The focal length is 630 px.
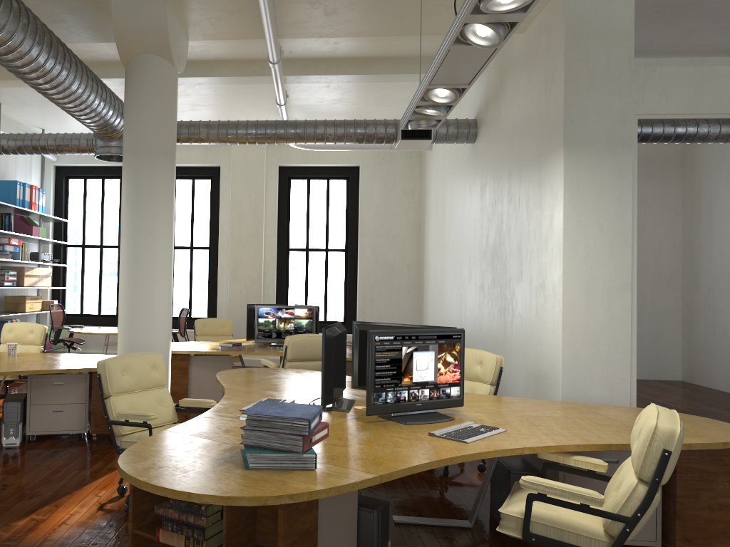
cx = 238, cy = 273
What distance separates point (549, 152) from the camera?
219 inches

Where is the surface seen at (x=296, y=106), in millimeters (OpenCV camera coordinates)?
(932, -2676, 10119)

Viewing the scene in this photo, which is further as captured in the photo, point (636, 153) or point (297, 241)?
point (297, 241)

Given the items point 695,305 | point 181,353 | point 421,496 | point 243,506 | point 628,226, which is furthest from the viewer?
point 695,305

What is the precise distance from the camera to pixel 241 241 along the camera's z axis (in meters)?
12.3

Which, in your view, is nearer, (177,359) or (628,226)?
(628,226)

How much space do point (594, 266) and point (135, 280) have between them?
13.0 feet

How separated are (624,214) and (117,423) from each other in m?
4.36

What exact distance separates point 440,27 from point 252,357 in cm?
741

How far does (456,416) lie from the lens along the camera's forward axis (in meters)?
4.02

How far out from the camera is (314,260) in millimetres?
20010

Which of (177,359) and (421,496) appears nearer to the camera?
(421,496)

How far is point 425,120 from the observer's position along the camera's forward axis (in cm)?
502

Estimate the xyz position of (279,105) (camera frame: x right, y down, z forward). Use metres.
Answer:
(0.56, -2.28, 8.60)

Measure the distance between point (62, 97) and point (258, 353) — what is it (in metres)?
3.66

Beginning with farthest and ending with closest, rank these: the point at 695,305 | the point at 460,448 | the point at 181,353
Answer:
the point at 695,305 → the point at 181,353 → the point at 460,448

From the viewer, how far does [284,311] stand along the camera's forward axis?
8432 mm

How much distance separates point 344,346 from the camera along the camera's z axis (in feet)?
14.7

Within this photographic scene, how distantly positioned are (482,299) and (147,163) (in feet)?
14.4

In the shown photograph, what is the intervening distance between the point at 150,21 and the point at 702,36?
6.12m

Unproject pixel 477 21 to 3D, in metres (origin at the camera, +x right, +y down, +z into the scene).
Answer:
(1.19, -1.26, 3.16)

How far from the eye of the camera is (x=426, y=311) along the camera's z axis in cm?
1130

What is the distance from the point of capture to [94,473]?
5095 millimetres
